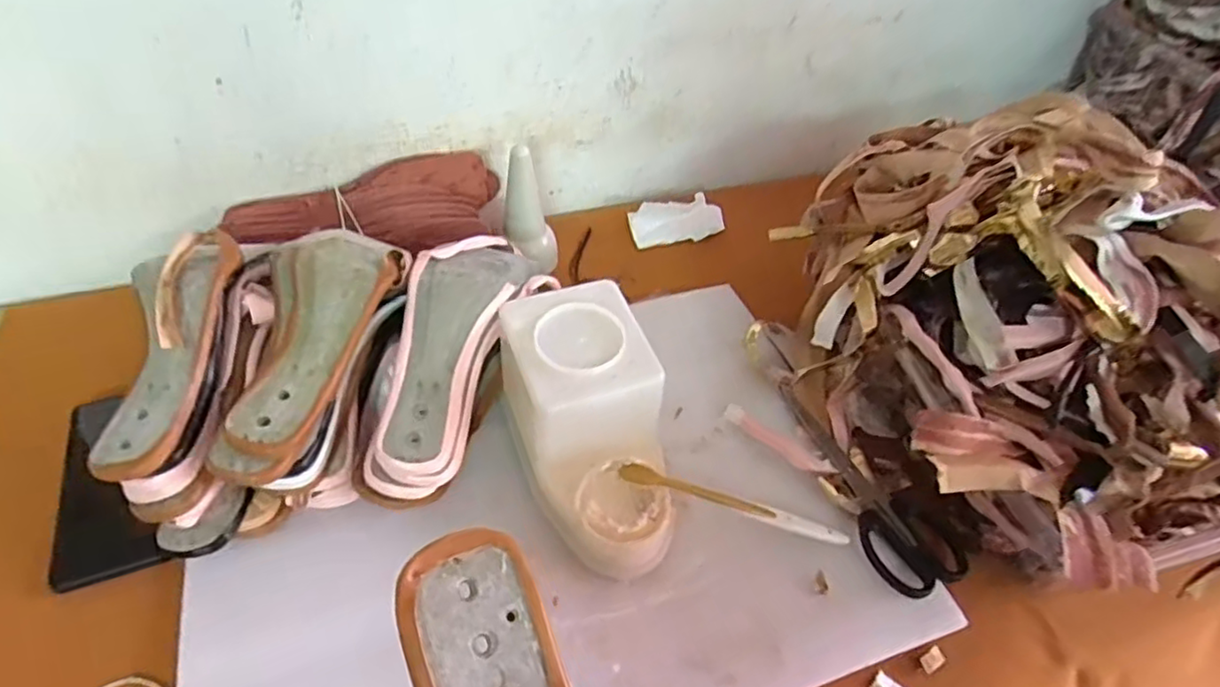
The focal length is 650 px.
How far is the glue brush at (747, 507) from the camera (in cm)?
49.4
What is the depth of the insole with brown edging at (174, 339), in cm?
45.2
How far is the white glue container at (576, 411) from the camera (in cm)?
49.8
